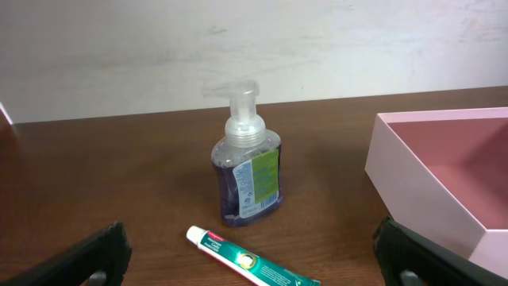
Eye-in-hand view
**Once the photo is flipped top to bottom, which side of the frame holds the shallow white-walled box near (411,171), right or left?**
right

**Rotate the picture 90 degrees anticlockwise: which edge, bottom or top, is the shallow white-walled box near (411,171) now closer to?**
top

